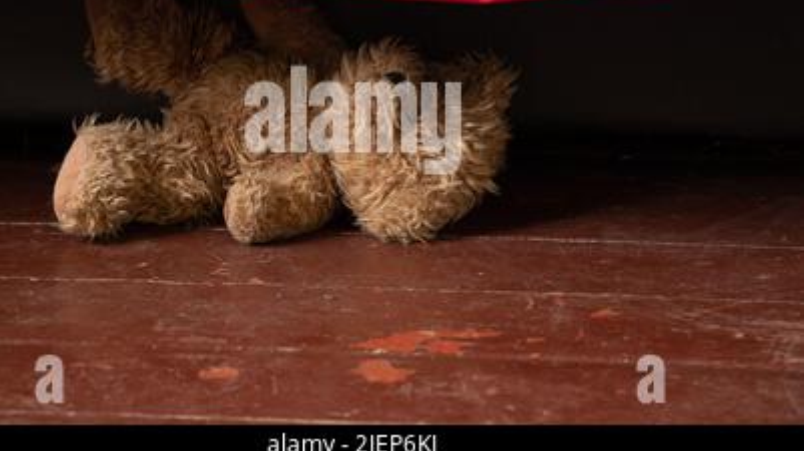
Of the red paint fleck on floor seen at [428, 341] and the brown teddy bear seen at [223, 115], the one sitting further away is the brown teddy bear.
